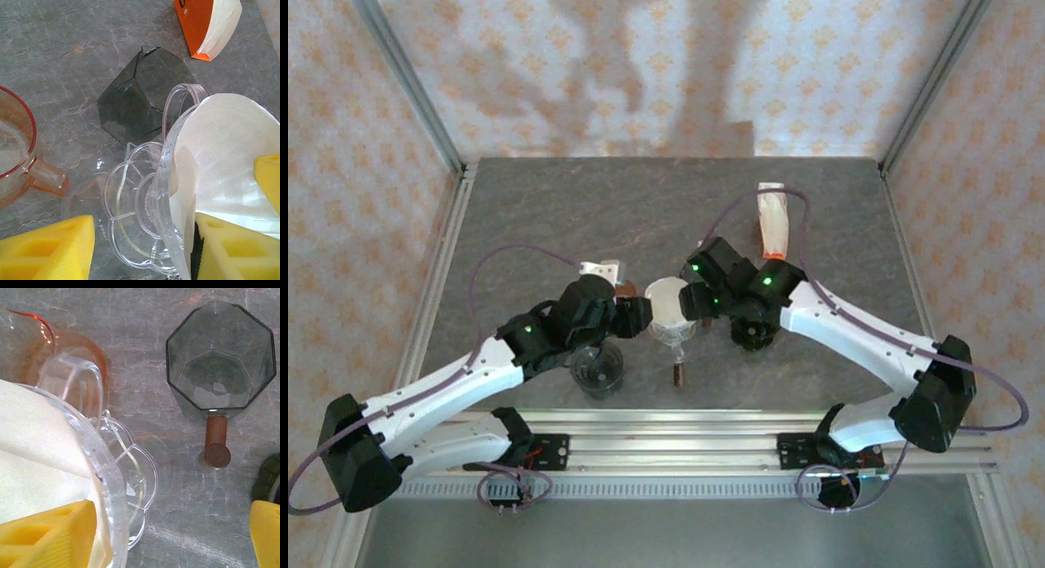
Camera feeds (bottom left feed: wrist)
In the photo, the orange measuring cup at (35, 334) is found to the left of the gripper.
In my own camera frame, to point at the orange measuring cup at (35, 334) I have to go up.
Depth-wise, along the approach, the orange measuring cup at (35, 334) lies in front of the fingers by 254 millimetres.
